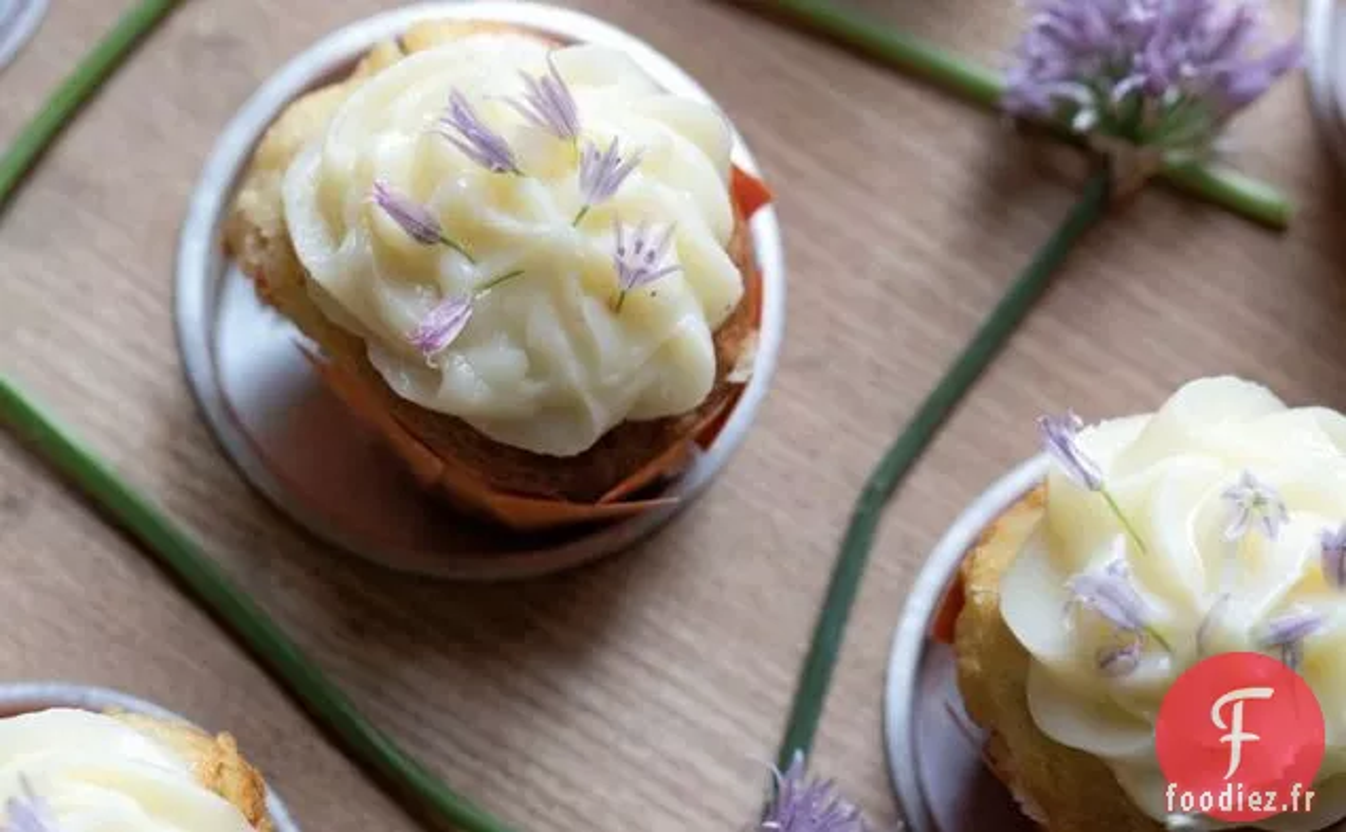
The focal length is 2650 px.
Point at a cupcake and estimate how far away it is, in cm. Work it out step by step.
Pixel: (511, 265)
Edge pixels: (295, 104), (718, 422)
Apparent size = √((718 − 295)² + (422 − 104)²) = 529 px
Physical size ≈ 6.3 cm
Depth = focal length × physical size / apparent size = 2650 × 6.3 / 529 = 31.6 cm
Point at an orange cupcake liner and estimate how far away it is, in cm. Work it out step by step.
Pixel: (551, 509)
Edge pixels: (420, 479), (758, 327)
Apparent size = √((758 − 420)² + (479 − 327)²) = 371 px
Physical size ≈ 4.8 cm
Depth = focal length × physical size / apparent size = 2650 × 4.8 / 371 = 34.3 cm
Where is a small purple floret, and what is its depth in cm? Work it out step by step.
Pixel: (640, 257)
Edge pixels: (619, 310), (669, 225)
Apparent size = √((669 − 619)² + (310 − 225)²) = 99 px
Physical size ≈ 1.2 cm
Depth = focal length × physical size / apparent size = 2650 × 1.2 / 99 = 32.1 cm
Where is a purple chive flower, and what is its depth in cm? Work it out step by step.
Pixel: (1080, 464)
Edge pixels: (1046, 416), (1146, 551)
Apparent size = √((1146 − 1046)² + (551 − 416)²) = 168 px
Physical size ≈ 2.0 cm
Depth = focal length × physical size / apparent size = 2650 × 2.0 / 168 = 31.5 cm
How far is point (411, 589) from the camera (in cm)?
35.2
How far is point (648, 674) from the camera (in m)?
0.350
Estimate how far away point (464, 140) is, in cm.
31.3
